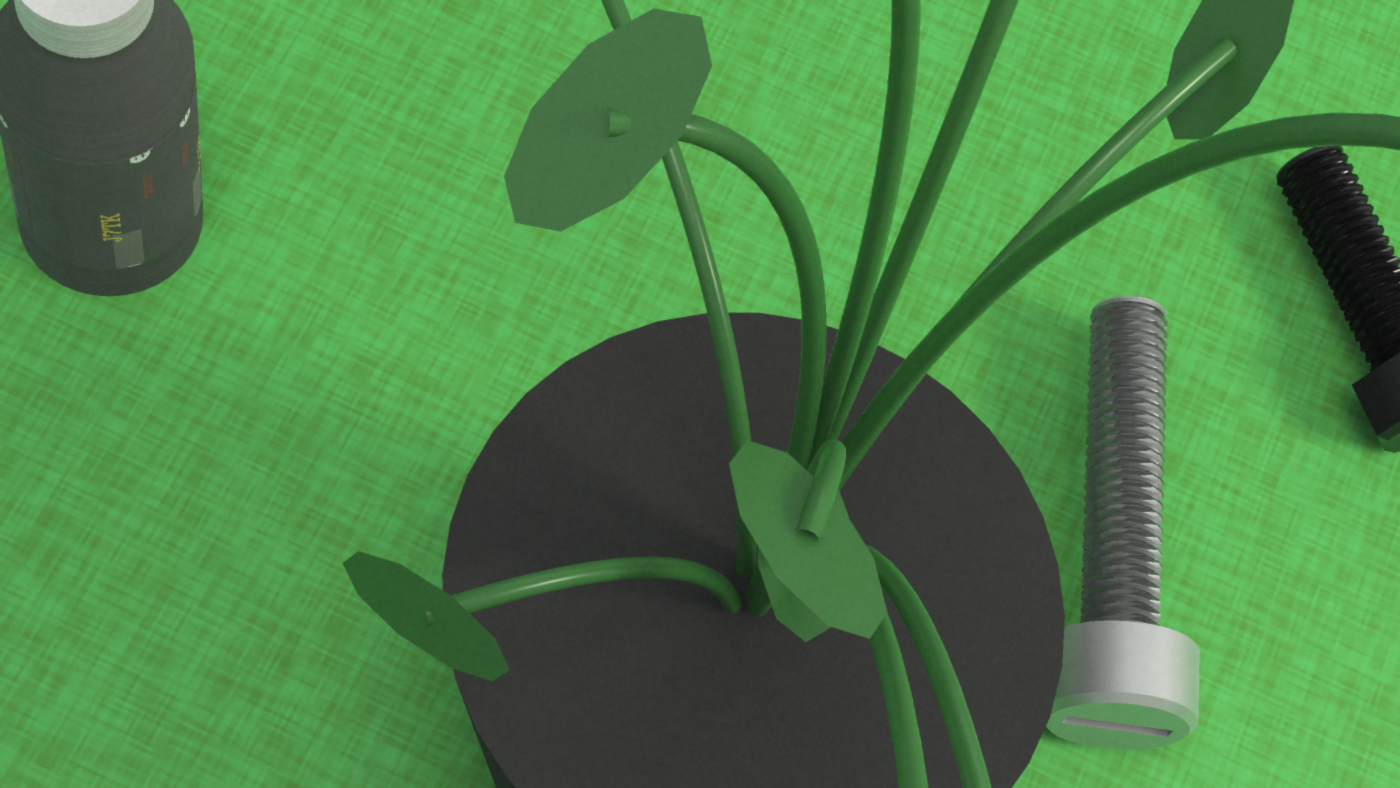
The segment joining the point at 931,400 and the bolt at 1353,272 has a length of 18.6 cm.
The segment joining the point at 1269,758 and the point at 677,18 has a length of 37.7 cm.
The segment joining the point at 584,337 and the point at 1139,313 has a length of 14.1 cm.
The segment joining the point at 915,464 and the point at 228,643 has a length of 18.3 cm.
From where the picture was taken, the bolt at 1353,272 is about 70.5 cm away.
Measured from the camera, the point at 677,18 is 34.9 cm away.
